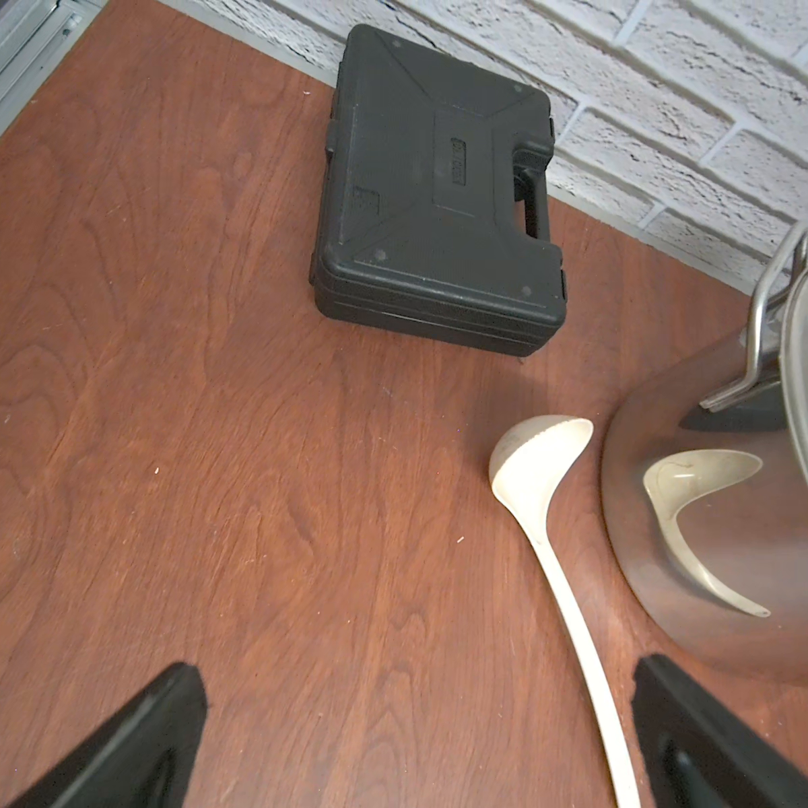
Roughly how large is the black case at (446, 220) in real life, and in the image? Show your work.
Real size ~ 22.5 cm
Endpoints: (423, 335), (478, 67)
Size in the image = sqrt((478 - 423)**2 + (335 - 67)**2) = 274 px
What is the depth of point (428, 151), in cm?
34.1
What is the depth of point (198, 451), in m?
0.295
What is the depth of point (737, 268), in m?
0.527
